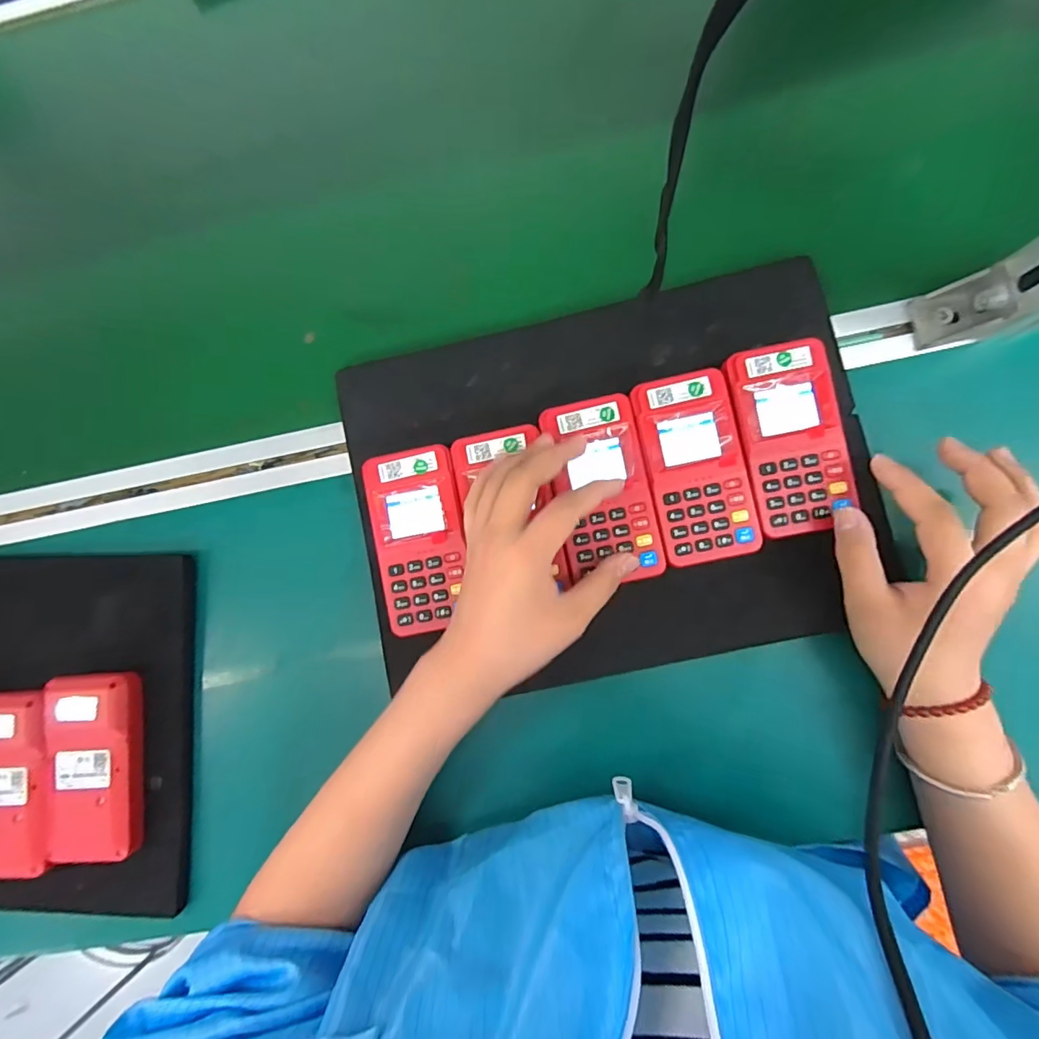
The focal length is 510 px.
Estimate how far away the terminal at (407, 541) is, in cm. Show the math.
Opposite edges: (403, 451), (435, 631)
Physical size ≈ 12.5 cm
Apparent size = √((435 - 403)² + (631 - 451)²) = 183 px
Distance from the camera = focal length · physical size / apparent size = 510 · 12.5 / 183 = 34.8 cm
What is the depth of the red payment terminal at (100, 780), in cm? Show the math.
Opposite edges: (92, 675), (97, 863)
Physical size ≈ 13.5 cm
Apparent size = √((97 - 92)² + (863 - 675)²) = 188 px
Distance from the camera = focal length · physical size / apparent size = 510 · 13.5 / 188 = 36.6 cm
